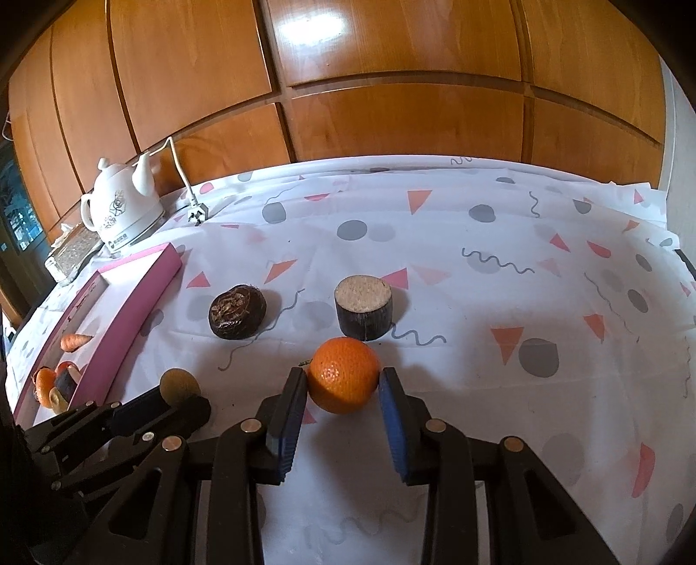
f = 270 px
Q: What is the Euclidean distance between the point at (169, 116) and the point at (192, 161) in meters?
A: 0.116 meters
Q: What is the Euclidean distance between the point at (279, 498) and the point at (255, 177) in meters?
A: 0.430 meters
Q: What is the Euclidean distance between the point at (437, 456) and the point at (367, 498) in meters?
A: 0.055 meters
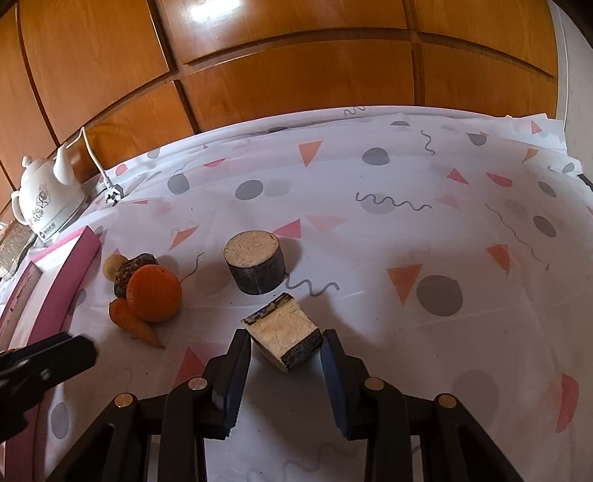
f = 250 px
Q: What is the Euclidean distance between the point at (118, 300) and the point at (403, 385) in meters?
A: 0.186 meters
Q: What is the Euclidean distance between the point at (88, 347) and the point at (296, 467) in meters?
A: 0.122 meters
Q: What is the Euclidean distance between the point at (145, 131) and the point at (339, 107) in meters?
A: 0.353 meters
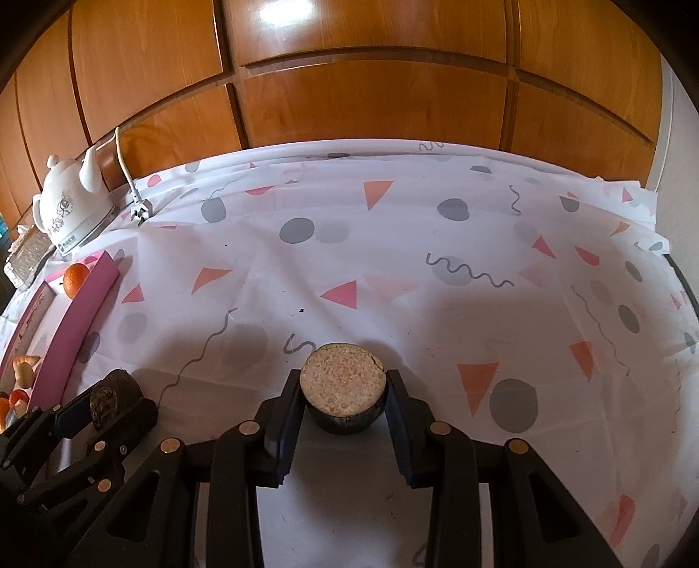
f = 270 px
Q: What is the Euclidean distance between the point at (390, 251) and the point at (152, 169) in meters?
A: 0.468 meters
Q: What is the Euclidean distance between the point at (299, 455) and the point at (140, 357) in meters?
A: 0.128 meters
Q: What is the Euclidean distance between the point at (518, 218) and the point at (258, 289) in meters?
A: 0.236 meters
